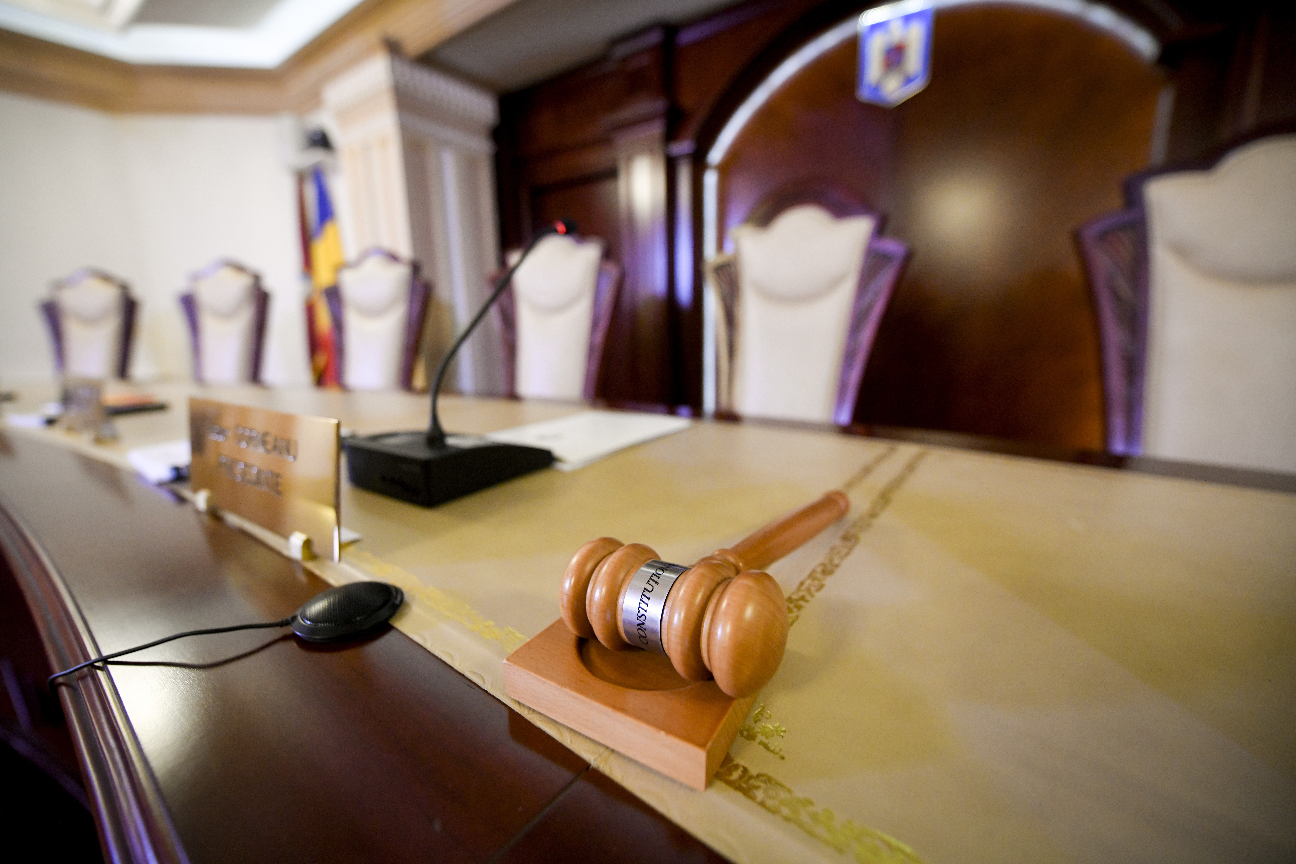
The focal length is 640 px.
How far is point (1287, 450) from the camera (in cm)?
96.4
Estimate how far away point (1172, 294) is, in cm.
102.5
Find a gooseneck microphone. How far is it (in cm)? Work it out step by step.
Location: (437, 450)
Endpoints: (403, 499), (574, 224)
Size in pixels = √((574 − 403)² + (499 − 224)²) = 324 px
Actual size ≈ 37.0 cm
Depth = focal length × actual size ÷ size in pixels = 640 × 37.0 ÷ 324 = 73.1 cm
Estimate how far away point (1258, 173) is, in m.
0.978
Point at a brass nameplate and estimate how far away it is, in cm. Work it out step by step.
Location: (268, 468)
Endpoints: (189, 415), (337, 514)
Size in pixels = √((337 − 189)² + (514 − 415)²) = 178 px
Actual size ≈ 16.6 cm
Depth = focal length × actual size ÷ size in pixels = 640 × 16.6 ÷ 178 = 59.7 cm
